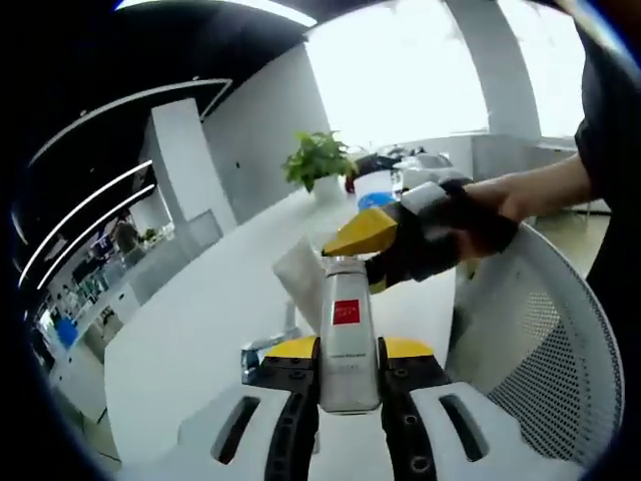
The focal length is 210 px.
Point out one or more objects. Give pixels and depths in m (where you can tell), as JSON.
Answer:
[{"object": "red label", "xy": [346, 312], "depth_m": 0.106}, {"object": "sachet", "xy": [255, 353], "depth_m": 0.317}, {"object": "white table", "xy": [200, 331], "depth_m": 0.406}, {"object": "white mesh basket", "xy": [546, 341]}, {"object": "white box", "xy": [300, 276], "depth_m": 0.194}, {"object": "potted plant", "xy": [318, 155], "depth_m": 0.914}]

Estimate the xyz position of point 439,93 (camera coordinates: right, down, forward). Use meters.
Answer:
(0.920, -1.452, 1.477)

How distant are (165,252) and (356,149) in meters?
1.207

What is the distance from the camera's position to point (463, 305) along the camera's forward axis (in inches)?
10.97

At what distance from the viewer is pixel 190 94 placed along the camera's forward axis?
1.761 m

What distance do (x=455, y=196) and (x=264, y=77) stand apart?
2890 mm

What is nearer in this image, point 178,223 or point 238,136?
point 178,223

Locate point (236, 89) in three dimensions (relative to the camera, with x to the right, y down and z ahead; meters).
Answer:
(-1.476, -2.188, 2.084)

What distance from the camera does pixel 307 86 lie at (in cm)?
182.5

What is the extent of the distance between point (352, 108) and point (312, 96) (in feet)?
1.529

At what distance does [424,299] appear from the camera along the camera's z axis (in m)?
0.329

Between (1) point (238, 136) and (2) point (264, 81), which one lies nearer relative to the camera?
(2) point (264, 81)

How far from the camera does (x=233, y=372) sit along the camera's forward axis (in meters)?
0.287

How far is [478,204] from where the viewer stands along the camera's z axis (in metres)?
0.155

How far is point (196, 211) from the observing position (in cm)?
215.5

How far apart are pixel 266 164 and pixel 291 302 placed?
2.676 m

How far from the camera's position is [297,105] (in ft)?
6.542

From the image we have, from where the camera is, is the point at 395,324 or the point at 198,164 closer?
the point at 395,324
